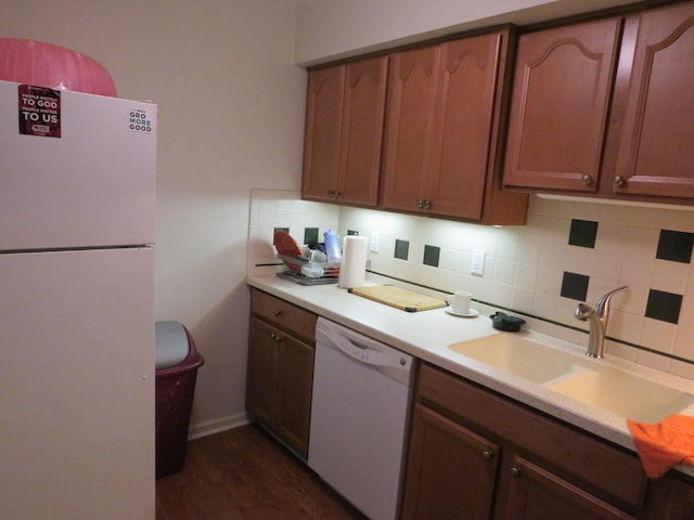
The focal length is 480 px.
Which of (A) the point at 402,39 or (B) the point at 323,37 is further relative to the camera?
(B) the point at 323,37

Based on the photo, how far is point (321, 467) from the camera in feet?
7.41

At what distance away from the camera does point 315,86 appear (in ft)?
9.04

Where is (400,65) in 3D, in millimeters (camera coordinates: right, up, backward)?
(247, 897, -2227)

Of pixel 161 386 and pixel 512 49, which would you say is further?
pixel 161 386

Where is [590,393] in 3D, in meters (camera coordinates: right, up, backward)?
(0.85, -0.47, -1.69)

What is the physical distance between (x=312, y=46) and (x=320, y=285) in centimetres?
130

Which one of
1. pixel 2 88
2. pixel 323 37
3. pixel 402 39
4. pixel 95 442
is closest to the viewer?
pixel 2 88

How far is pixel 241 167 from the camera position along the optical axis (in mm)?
2650

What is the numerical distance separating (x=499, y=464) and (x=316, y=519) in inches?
39.0

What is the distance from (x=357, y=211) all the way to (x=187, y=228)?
990mm

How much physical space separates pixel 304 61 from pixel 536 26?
4.36ft

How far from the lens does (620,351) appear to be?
1.80 m

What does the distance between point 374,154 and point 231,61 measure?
924 millimetres

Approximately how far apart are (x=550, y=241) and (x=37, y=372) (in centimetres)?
191

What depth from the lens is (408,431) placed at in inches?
71.9

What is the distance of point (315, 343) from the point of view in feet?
7.47

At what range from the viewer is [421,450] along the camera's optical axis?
1.78 m

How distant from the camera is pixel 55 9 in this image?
2041 millimetres

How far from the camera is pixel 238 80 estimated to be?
2.57m

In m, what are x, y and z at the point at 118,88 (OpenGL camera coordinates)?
(-1.05, 0.79, -2.23)

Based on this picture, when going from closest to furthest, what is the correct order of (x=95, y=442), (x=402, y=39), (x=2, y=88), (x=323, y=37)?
(x=2, y=88)
(x=95, y=442)
(x=402, y=39)
(x=323, y=37)

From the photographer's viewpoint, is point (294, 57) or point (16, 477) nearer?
point (16, 477)
